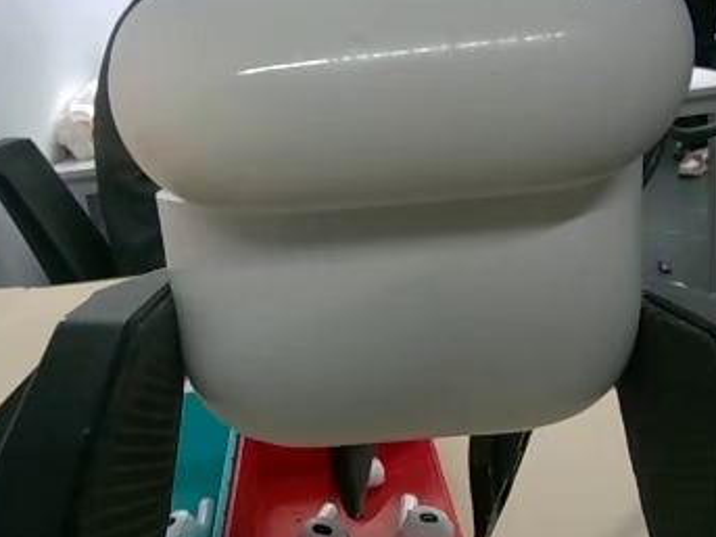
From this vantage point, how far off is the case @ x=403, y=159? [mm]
about 75 millimeters
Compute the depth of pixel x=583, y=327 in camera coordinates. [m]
about 0.085 meters
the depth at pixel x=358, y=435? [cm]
about 9.0 centimeters
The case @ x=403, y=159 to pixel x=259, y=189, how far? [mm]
about 14 millimeters
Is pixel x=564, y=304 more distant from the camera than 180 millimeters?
no
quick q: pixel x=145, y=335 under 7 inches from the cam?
yes
